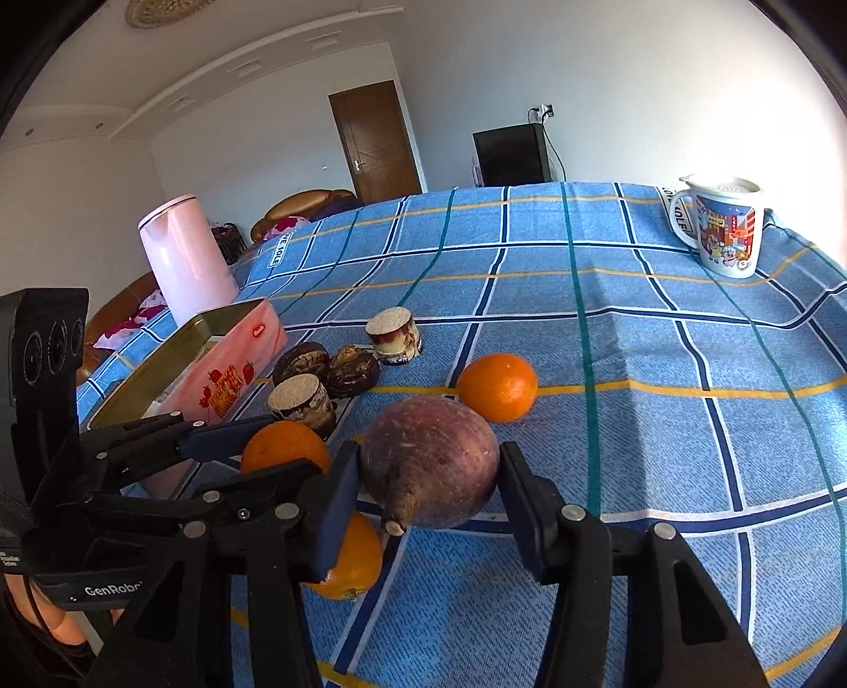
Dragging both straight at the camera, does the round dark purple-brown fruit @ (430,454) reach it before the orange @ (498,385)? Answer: yes
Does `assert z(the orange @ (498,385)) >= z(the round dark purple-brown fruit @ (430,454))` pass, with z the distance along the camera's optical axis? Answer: yes
